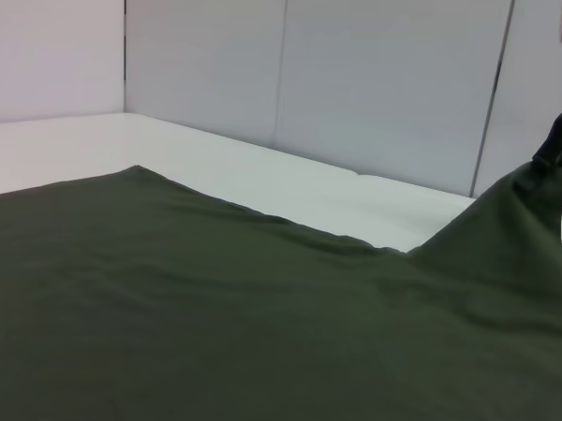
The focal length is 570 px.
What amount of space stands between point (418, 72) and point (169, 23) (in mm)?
511

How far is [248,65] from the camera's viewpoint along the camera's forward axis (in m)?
1.055

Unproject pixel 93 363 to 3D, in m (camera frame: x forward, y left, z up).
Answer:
(0.389, 0.127, -0.104)

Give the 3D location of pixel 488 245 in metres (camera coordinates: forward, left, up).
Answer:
(0.600, -0.216, -0.037)

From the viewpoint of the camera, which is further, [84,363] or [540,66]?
[540,66]

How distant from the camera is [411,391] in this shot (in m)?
0.396

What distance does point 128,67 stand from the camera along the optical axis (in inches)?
47.17

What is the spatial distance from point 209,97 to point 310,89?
22.6 centimetres

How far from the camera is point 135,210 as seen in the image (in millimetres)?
677

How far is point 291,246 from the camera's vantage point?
2.042 feet

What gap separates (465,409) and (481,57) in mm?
602

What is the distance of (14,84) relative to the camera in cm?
101.2

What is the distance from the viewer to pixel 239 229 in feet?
2.141

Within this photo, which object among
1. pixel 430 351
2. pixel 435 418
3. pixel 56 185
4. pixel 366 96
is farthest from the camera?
pixel 366 96

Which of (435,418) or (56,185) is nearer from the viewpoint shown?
(435,418)

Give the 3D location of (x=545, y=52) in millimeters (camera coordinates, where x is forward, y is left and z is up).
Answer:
(796, -364, 218)

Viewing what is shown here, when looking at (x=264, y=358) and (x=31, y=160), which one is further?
(x=31, y=160)

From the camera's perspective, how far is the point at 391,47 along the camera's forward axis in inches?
35.65

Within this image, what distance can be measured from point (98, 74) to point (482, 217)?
0.842 m

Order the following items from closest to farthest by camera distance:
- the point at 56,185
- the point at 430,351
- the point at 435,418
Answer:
the point at 435,418 → the point at 430,351 → the point at 56,185

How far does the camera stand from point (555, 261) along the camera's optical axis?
0.572 meters

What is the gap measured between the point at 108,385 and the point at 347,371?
0.163 metres

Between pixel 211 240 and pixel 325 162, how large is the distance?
0.450 meters
